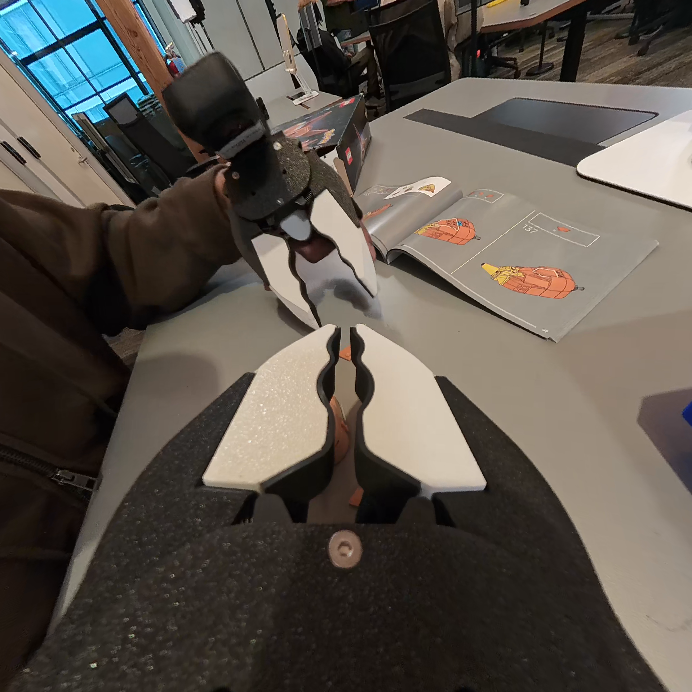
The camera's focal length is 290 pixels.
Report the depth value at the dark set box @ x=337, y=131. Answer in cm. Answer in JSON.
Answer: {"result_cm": 46.6}
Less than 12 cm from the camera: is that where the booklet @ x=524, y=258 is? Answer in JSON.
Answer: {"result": false}
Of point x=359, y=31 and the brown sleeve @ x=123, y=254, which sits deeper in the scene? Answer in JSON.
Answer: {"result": "point x=359, y=31"}
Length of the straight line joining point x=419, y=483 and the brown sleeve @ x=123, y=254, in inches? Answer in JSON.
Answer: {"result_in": 16.5}
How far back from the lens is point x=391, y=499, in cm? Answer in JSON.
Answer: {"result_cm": 7.1}
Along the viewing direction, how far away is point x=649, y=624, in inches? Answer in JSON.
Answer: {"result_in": 4.6}
